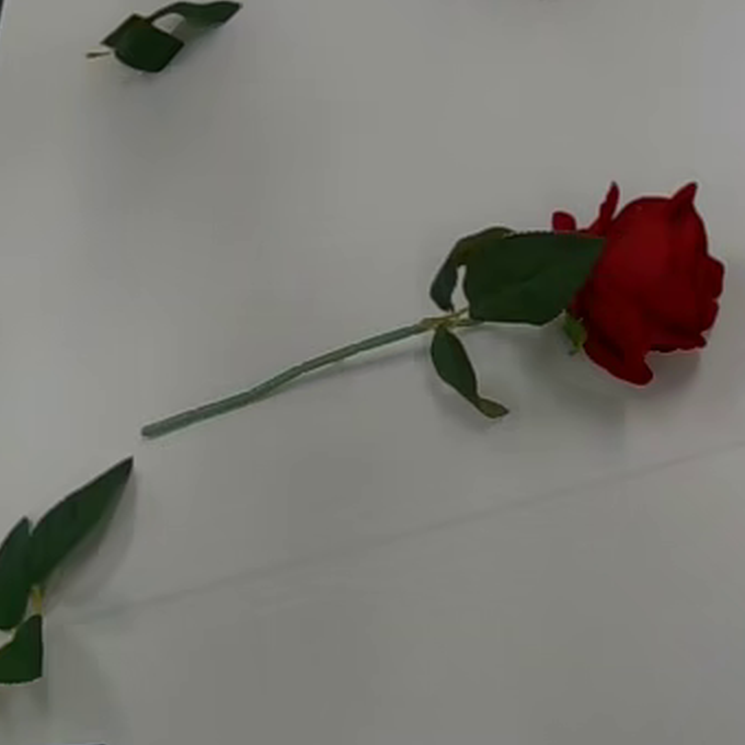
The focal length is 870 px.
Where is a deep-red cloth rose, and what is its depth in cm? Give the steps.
Position in the image: (654, 272)
Edge pixels: (632, 381), (663, 197)
Size in pixels = √((663 − 632)² + (381 − 197)²) = 187 px
True size ≈ 8.4 cm
Distance from the camera = focal length × true size ÷ size in pixels = 870 × 8.4 ÷ 187 = 39.1 cm
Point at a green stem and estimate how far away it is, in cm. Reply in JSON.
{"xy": [419, 327], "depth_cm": 45.0}
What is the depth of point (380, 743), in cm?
35.6
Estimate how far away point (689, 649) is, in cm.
34.4
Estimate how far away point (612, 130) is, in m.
0.492
